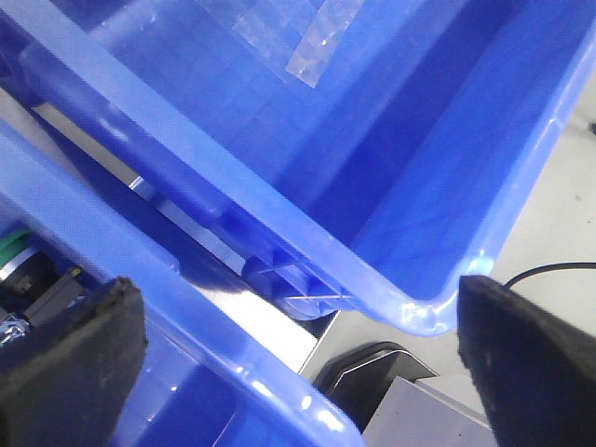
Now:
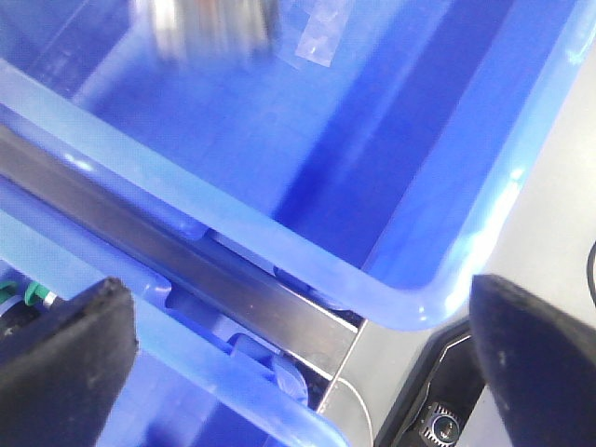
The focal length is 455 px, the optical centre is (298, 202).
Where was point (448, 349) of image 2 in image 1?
[344, 375]
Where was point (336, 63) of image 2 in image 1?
[321, 86]
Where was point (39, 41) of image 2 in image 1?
out of view
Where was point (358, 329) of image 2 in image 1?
[317, 339]
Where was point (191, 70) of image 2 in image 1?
[182, 62]
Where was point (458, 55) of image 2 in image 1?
[426, 102]
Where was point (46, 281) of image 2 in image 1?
[82, 246]
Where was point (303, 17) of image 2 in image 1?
[295, 36]
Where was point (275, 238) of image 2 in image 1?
[313, 236]
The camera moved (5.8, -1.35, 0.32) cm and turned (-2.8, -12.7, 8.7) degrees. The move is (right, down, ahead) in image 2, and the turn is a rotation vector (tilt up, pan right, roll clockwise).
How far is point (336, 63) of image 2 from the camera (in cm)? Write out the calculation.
Match in image 1: (321, 86)
Lens distortion: small
Without the rotation = (321, 86) rotated by (2.8, 12.7, -8.7) degrees = (405, 48)
Shift in x = 405 - 336 = 69 px
Pixels from centre = 405 - 298 = 107 px
Depth = (focal length · move right - pixels from centre · move ahead) / shift = (455 · 5.8 - 107 · 0.32) / 69 = (2639 - 34.24) / 69 = 2604.76 / 69 = 37.8 cm
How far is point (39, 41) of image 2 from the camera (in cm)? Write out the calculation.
Match in image 1: out of view, so can't triangulate
Depth by eye ≈ 33.9 cm
